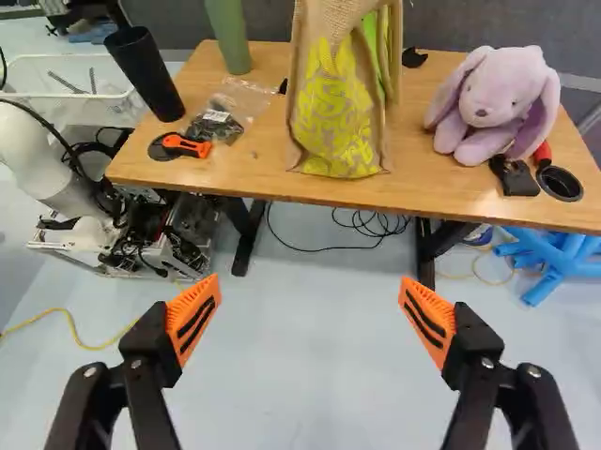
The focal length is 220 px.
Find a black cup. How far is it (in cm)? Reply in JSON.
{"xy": [145, 75], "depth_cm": 45.0}
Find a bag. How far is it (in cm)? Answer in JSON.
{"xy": [338, 117], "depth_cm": 30.9}
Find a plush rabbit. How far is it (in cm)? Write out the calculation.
Pixel: (498, 108)
Edge pixels: (490, 46), (493, 155)
Size in pixels = √((493 - 490)² + (155 - 46)²) = 109 px
Physical size ≈ 18.8 cm
Distance from the camera = focal length × physical size / size in pixels = 220 × 18.8 / 109 = 37.9 cm
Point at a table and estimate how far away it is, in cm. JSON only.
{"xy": [254, 172], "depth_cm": 46.8}
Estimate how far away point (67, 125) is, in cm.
70.7
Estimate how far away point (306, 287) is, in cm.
107.7
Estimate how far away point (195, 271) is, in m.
0.932
